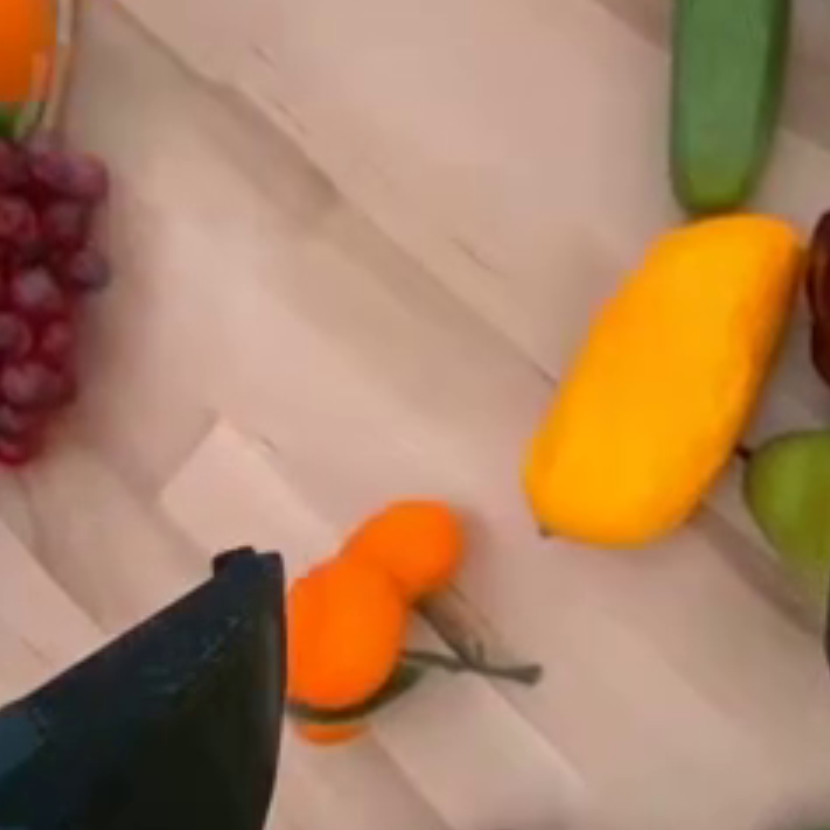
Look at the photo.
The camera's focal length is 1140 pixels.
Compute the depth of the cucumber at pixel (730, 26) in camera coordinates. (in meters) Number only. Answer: 0.357
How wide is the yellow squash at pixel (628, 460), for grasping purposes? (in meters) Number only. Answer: 0.053
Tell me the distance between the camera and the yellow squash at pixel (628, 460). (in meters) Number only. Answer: 0.333
